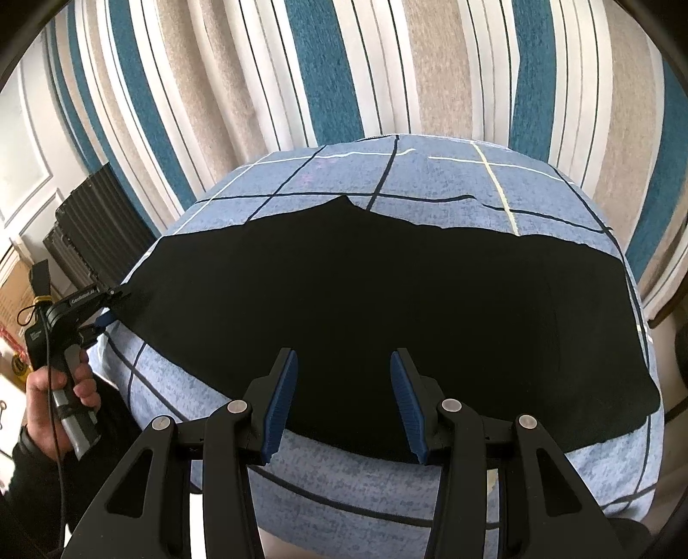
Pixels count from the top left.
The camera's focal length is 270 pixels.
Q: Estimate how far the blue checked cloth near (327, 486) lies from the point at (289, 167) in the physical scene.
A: Measured point to point, the point at (289, 167) and the blue checked cloth near (327, 486) are 493 millimetres apart.
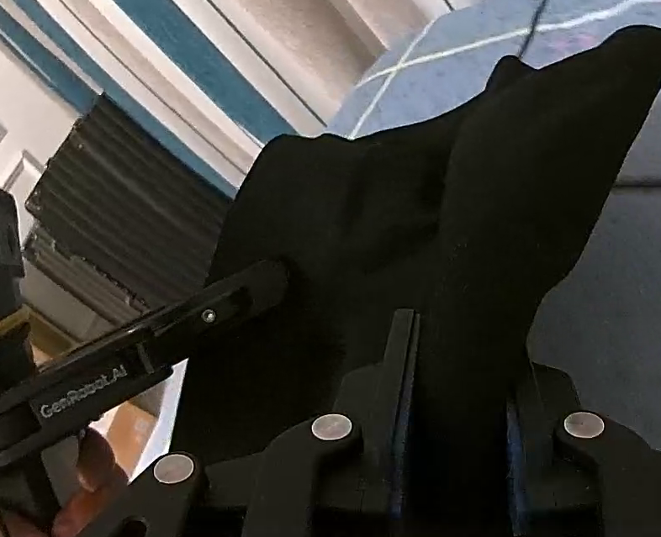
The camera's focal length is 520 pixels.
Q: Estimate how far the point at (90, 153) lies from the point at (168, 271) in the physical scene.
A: Measured point to point, the point at (168, 271) and the point at (90, 153) are 381 millimetres apart.
